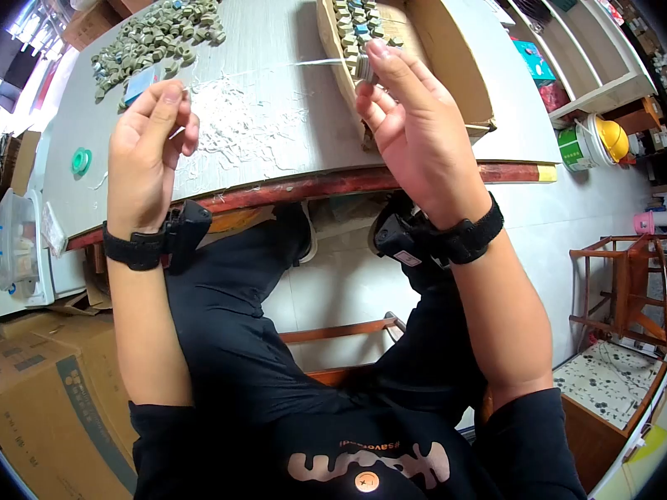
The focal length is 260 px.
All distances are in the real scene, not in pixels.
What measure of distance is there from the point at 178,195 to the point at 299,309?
726 millimetres

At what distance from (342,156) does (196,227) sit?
0.216 metres

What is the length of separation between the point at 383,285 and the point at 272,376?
72.1 cm

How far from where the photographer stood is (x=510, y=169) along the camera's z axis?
0.367 m

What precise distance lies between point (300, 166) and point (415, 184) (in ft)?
0.625

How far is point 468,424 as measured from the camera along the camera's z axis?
34.0cm

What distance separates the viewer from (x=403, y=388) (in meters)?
0.312

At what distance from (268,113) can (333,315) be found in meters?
0.807

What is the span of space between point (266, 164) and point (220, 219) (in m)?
0.526

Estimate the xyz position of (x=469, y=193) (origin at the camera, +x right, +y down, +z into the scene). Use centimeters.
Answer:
(9.4, -3.9, 15.6)

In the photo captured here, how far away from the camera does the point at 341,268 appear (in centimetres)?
98.4

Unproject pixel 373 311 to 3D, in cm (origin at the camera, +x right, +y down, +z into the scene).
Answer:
(15.5, 23.9, 96.8)

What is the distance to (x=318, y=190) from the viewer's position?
357 mm

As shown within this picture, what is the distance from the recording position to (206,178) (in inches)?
12.75

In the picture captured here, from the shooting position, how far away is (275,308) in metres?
0.882

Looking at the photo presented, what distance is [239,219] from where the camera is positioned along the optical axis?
2.733 ft

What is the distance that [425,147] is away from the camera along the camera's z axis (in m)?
0.152

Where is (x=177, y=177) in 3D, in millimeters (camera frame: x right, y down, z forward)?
(-230, -107, 319)
